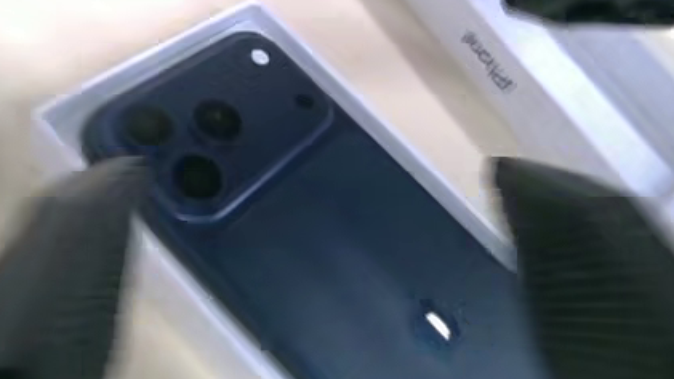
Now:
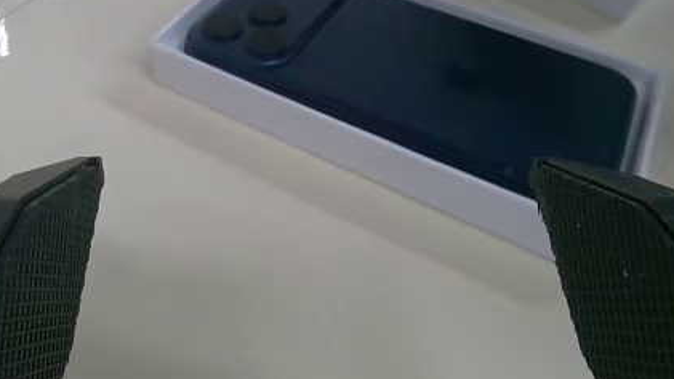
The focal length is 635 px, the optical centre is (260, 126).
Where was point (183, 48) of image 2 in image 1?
[79, 139]
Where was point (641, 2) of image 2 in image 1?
hidden
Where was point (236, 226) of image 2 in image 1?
out of view
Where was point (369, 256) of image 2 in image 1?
out of view
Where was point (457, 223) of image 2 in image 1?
out of view
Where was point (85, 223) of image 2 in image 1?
on the gripper
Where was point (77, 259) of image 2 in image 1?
on the gripper
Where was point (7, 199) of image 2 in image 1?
on the gripper
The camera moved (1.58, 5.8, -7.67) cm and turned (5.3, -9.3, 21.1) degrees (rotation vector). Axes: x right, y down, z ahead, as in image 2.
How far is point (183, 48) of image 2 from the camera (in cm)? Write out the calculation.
Same point in image 1: (79, 139)
Lens distortion: small
With the camera's turn undone = (79, 139) rotated by (-5.3, 9.3, -21.1) degrees = (210, 240)
Shift in y = 240 − 48 = 192 px
Pixels from centre = 240 − 126 = 114 px
Depth = (focal length × move down − pixels from centre × move ahead) ÷ shift = (635 × 5.8 − 114 × (-7.67)) ÷ 192 = (3683 − (-874.38)) ÷ 192 = 4557.38 ÷ 192 = 23.7 cm
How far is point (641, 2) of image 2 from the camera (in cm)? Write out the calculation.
Same point in image 1: hidden, so can't triangulate
Depth by eye ≈ 29.2 cm
